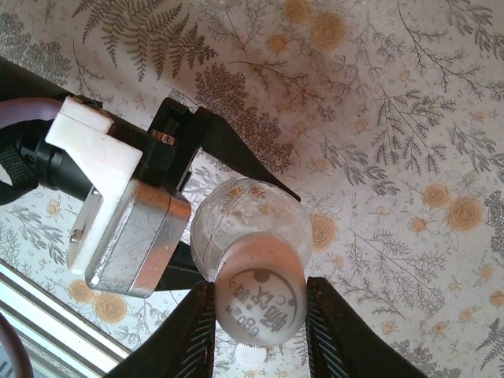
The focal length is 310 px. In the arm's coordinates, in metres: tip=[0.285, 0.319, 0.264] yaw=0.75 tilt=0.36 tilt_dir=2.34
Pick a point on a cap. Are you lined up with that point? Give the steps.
Cap: at (262, 299)
Going straight down, the gripper lands at: (259, 294)
Error right in the picture ≈ 0.001 m
Error up in the picture ≈ -0.001 m
Picture right, in the arm's axes = (cos(yaw), sin(yaw)) = (cos(0.75), sin(0.75)) = (0.732, 0.682)
Picture up, in the arm's axes = (-sin(yaw), cos(yaw)) = (-0.682, 0.732)
Move = error right · picture right + error up · picture up = 0.001 · (0.732, 0.682) + (-0.001) · (-0.682, 0.732) = (0.001, 0.000) m
Goal = tip + move = (0.285, 0.319) + (0.001, 0.000) = (0.286, 0.319) m
Distance to move = √(0.001² + 0.000²) = 0.001 m
Lined up (within 0.02 m)? 0.001 < 0.02, so yes
